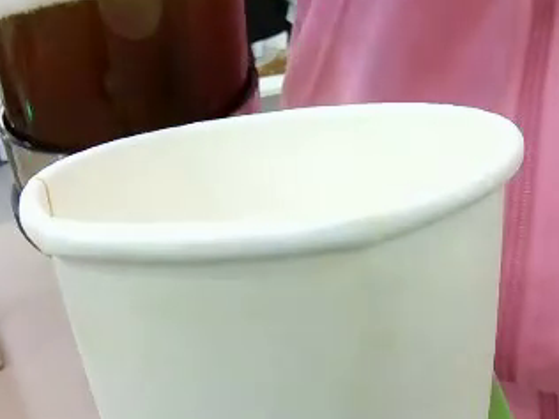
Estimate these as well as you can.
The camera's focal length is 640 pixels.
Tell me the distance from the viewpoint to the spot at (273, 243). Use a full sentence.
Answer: The camera depth at the spot at (273, 243) is 6.6 cm.
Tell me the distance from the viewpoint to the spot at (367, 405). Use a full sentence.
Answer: The camera depth at the spot at (367, 405) is 7.6 cm.
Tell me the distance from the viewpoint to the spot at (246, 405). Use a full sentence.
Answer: The camera depth at the spot at (246, 405) is 7.5 cm.
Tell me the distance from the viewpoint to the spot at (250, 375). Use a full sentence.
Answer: The camera depth at the spot at (250, 375) is 7.3 cm.
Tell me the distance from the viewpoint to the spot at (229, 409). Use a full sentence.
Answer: The camera depth at the spot at (229, 409) is 7.6 cm.
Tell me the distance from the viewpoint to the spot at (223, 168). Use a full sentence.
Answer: The camera depth at the spot at (223, 168) is 13.9 cm.
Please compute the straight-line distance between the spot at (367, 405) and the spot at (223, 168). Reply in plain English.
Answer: Straight-line distance, the spot at (367, 405) to the spot at (223, 168): 7.5 cm.
